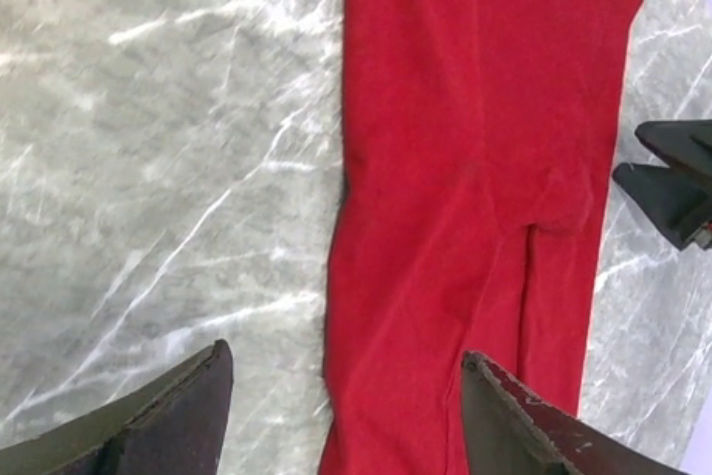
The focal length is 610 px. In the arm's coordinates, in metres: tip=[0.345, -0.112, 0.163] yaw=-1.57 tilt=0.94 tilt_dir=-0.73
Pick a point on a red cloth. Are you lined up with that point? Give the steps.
Red cloth: pixel (486, 25)
Going straight down, the gripper lands at: (120, 268)
Gap right in the image ≈ 0.217 m
Gap up in the image ≈ 0.122 m
Image right, in the arm's axes = (cos(yaw), sin(yaw)) = (cos(-1.57), sin(-1.57)) = (0.001, -1.000)
Image up, in the arm's axes = (-sin(yaw), cos(yaw)) = (1.000, 0.001)
Move = gap right × image right + gap up × image up = 0.217 × (0.001, -1.000) + 0.122 × (1.000, 0.001) = (0.122, -0.217) m
Goal = tip + move = (0.345, -0.112) + (0.122, -0.217) = (0.467, -0.329) m
Distance to move = √(0.122² + (-0.217)²) = 0.249 m
Lined up (within 0.02 m)? 0.249 ≥ 0.02, so no
